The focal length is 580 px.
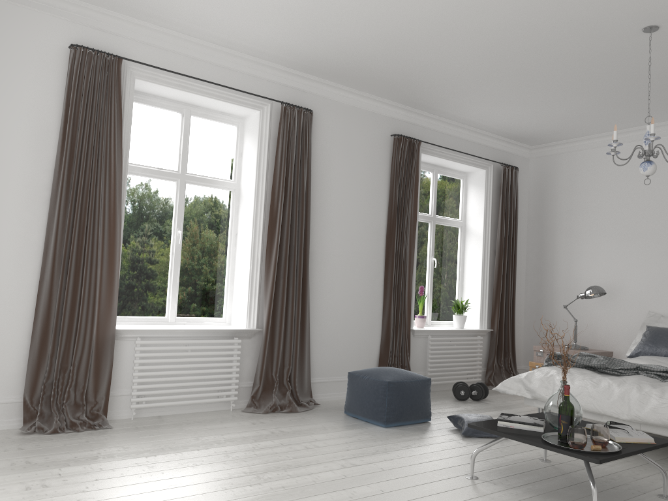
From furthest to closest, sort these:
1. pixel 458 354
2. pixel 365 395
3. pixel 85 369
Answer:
pixel 458 354 → pixel 365 395 → pixel 85 369

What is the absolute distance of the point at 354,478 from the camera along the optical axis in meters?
3.28

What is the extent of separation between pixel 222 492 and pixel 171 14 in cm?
334

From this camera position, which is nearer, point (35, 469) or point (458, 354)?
point (35, 469)

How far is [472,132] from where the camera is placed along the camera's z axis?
6.81 meters

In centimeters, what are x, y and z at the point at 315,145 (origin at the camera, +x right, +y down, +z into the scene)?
(-18, -99, 549)

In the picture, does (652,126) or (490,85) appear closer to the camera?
(652,126)

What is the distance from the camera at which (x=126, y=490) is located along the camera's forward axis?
2.90 metres

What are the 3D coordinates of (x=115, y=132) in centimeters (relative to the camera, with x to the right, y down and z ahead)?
(-161, -87, 426)

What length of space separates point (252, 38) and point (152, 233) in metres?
1.80

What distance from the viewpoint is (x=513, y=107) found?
19.6ft

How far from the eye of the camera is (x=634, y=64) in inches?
186

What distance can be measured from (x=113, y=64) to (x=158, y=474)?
2915 mm

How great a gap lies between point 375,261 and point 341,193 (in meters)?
0.80

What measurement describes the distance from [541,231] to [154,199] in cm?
481

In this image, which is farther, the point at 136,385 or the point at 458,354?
the point at 458,354

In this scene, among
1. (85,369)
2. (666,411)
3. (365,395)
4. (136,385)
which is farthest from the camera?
(365,395)

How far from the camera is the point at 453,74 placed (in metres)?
5.16

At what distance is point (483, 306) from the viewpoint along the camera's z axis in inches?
274

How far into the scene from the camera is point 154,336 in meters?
4.50

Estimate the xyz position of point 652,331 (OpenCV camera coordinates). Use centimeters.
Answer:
(312, 80, 566)

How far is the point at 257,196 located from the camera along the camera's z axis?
202 inches

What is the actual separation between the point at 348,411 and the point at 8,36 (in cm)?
377
